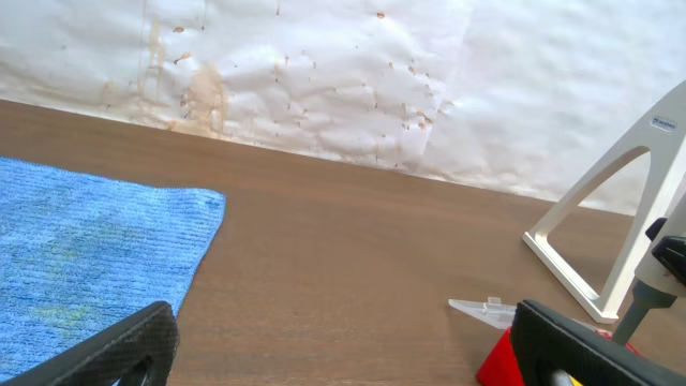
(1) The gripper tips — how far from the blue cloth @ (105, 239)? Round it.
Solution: The gap between the jaw tips and the blue cloth @ (105, 239) is about 0.32 metres.
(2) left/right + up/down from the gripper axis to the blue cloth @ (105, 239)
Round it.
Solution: In the gripper frame, pointing the fingers straight at the blue cloth @ (105, 239) calls for a shift of 0.23 metres left and 0.11 metres down.
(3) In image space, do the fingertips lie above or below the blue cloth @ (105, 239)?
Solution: In the picture, the fingertips are below the blue cloth @ (105, 239).
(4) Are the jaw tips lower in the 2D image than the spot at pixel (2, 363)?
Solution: No.
